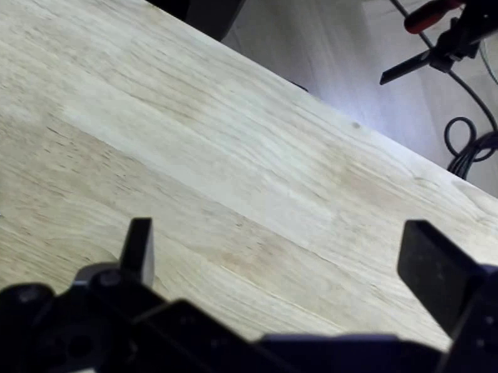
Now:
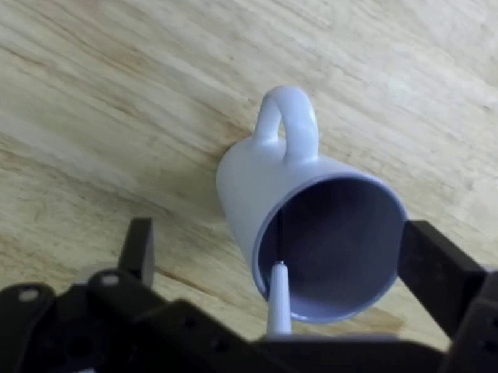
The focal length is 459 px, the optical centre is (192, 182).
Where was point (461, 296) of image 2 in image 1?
on the gripper
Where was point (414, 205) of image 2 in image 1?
out of view
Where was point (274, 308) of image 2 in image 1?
out of view
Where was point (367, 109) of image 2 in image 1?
out of view
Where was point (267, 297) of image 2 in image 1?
out of view
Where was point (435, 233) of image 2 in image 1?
on the gripper
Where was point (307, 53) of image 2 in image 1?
out of view
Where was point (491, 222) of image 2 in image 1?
out of view
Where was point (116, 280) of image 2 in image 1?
on the gripper
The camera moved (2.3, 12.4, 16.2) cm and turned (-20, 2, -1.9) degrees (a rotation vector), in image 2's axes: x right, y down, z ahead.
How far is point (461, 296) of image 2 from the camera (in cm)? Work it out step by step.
Match in image 1: it moves with the camera, so can't triangulate
Depth ~ 12.5 cm
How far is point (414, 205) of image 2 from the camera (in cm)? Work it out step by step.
Match in image 1: out of view, so can't triangulate
Depth ~ 38.0 cm
